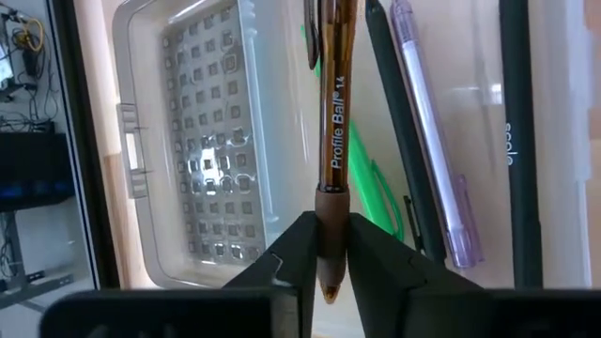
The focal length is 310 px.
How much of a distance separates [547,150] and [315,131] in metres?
0.109

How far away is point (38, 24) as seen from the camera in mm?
2138

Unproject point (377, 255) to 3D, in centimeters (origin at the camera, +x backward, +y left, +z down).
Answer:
(-7.3, -1.8, 2.0)

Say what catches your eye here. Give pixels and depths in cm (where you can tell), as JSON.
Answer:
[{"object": "brown pen", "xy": [335, 94], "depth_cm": 8.8}, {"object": "dark rubber grip", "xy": [331, 203], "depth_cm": 9.4}, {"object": "green pen", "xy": [381, 192], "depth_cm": 15.3}, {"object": "pinkish pen", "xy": [427, 131]}]

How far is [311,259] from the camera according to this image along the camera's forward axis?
7.7cm

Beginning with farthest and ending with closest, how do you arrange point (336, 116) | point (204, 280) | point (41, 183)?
point (41, 183), point (204, 280), point (336, 116)

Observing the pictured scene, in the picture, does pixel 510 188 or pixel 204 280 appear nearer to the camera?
pixel 510 188

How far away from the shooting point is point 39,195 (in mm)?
1931

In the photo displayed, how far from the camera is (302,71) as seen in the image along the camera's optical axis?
7.14 inches

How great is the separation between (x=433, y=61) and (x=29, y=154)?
8.378 feet

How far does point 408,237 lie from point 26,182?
8.181 ft

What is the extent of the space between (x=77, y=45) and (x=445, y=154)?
37.2cm

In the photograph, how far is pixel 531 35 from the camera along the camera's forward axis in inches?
4.16

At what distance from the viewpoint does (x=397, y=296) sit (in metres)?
0.061

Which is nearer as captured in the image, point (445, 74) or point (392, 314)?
point (392, 314)

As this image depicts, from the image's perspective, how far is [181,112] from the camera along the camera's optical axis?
23.7 centimetres

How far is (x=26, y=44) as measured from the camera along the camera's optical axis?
213.0cm

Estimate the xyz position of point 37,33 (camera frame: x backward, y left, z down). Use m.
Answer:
(-2.135, 1.885, -0.978)
